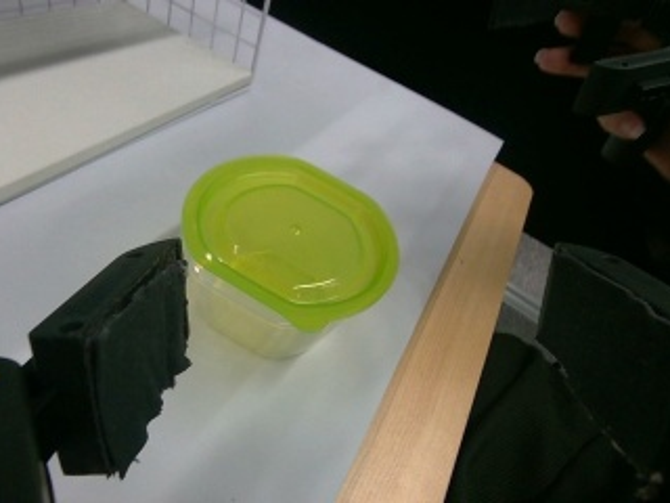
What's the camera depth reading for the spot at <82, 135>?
Approximately 28.3 centimetres.

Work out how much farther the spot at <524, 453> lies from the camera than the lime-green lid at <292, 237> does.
Approximately 7.0 centimetres.

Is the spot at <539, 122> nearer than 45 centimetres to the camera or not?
No.

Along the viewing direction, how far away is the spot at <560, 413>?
Approximately 31.8 centimetres.

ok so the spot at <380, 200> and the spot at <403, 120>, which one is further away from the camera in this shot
The spot at <403, 120>.

